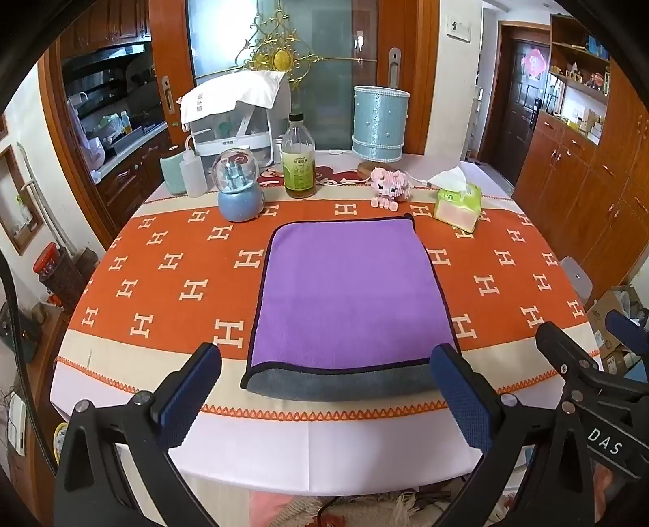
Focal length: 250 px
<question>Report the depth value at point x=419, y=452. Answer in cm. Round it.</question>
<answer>Approx. 22cm.</answer>
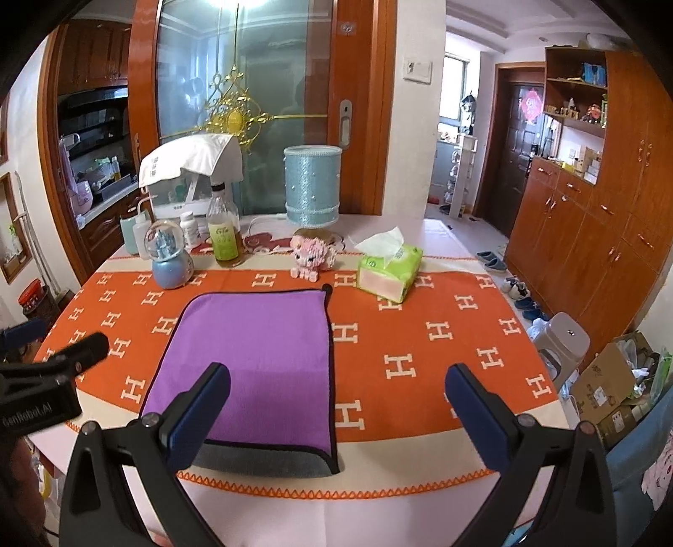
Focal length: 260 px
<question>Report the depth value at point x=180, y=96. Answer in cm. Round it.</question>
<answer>Approx. 56cm.</answer>
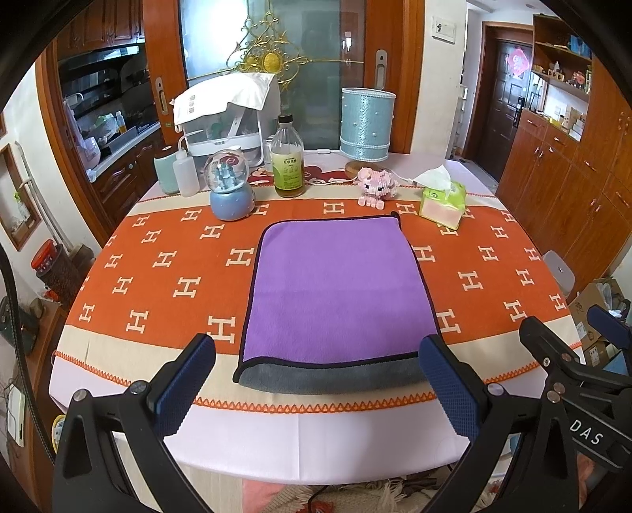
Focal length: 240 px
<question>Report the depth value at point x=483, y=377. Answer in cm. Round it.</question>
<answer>Approx. 27cm.</answer>
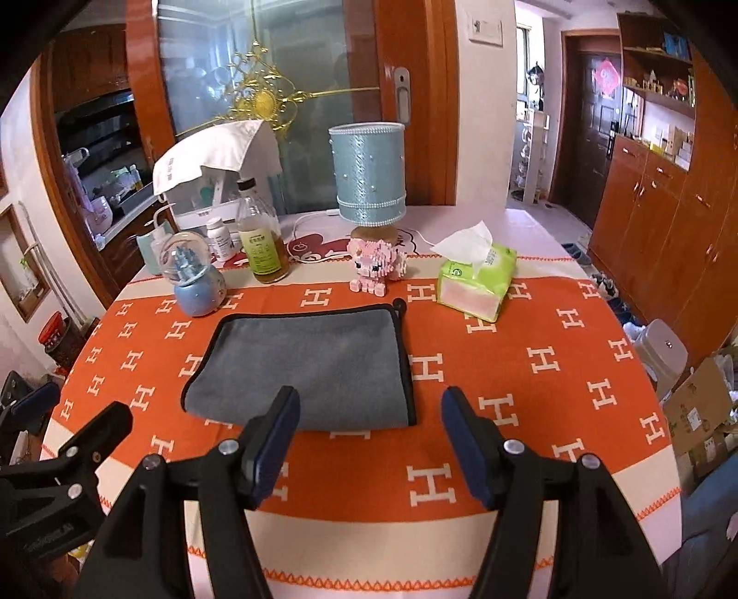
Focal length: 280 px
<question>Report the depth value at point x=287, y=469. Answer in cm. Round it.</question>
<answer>Approx. 27cm.</answer>
